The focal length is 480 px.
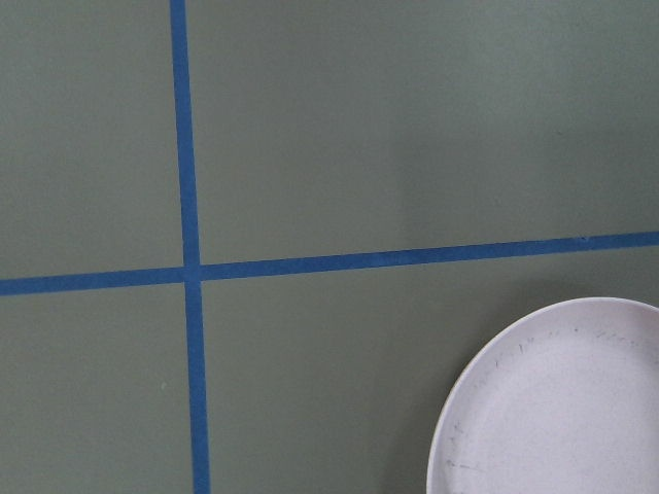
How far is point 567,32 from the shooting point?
1.128ft

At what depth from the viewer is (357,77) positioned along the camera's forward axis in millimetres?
323

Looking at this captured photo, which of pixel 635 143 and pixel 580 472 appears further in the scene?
pixel 635 143

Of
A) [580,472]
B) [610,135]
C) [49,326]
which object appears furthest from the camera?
[610,135]

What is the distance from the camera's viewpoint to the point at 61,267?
29.0 cm

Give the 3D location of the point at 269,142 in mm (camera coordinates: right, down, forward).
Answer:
(-39, -70, 311)

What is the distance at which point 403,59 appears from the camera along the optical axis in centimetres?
32.8

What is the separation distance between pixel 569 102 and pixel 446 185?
0.366 ft

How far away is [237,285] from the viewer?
0.986 feet

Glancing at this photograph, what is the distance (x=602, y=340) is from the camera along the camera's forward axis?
312 mm

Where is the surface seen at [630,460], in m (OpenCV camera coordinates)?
(0.198, 0.139, 0.313)

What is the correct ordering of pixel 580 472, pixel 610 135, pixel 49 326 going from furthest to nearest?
pixel 610 135 → pixel 580 472 → pixel 49 326

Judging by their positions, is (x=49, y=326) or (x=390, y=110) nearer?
(x=49, y=326)

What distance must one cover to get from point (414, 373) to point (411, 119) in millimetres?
168

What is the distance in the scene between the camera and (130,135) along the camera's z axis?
302 mm

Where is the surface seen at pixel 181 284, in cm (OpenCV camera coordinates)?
(-9.2, 2.2, 29.7)

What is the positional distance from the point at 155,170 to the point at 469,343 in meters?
0.230

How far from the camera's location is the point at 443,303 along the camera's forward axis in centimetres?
31.5

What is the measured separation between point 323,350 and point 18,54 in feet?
0.879

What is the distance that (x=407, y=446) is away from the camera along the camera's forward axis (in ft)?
0.996

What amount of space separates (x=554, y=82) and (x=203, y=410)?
323mm

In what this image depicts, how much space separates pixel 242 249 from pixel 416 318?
0.121 metres

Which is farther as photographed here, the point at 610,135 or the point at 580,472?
the point at 610,135
